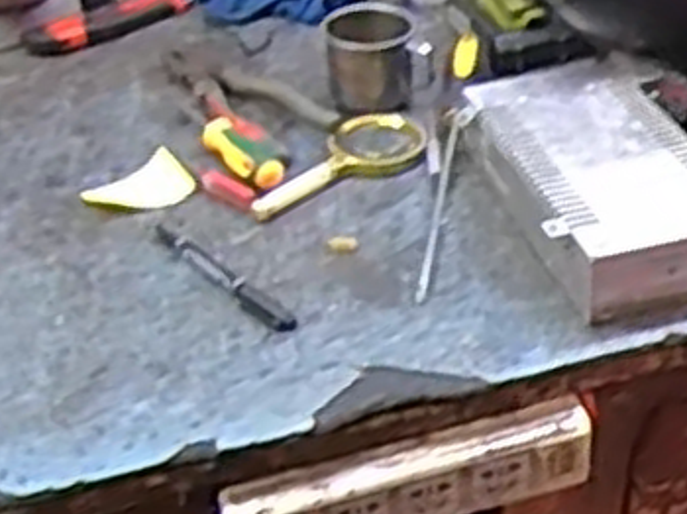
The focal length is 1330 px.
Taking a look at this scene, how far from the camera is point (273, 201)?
91.5cm

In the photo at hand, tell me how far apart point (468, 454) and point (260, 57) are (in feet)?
1.53

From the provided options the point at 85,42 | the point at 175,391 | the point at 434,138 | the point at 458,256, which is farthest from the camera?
the point at 85,42

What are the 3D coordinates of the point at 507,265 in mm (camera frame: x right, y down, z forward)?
(106, 6, 856)

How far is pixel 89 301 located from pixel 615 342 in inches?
12.82

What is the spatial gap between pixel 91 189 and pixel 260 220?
128mm

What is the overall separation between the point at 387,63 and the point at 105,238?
26.6 cm

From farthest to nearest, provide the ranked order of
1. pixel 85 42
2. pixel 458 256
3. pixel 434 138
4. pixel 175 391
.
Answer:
pixel 85 42 > pixel 434 138 > pixel 458 256 > pixel 175 391

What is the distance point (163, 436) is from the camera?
739mm

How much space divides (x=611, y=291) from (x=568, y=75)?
23.8 centimetres

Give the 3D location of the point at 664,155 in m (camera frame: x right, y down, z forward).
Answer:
(0.208, -0.065, 0.854)

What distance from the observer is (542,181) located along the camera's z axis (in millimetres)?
847

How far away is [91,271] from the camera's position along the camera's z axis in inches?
34.04

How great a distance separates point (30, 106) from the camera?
104.7cm

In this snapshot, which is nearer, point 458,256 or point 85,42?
point 458,256

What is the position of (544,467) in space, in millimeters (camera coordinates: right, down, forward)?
(117, 122, 777)

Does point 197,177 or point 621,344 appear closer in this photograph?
point 621,344

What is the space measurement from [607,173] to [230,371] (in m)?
0.27

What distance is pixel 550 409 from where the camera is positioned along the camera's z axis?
0.78m

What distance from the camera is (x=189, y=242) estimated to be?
88.3 cm

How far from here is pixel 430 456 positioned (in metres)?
0.76

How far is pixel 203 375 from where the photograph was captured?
777 millimetres

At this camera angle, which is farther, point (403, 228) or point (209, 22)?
point (209, 22)
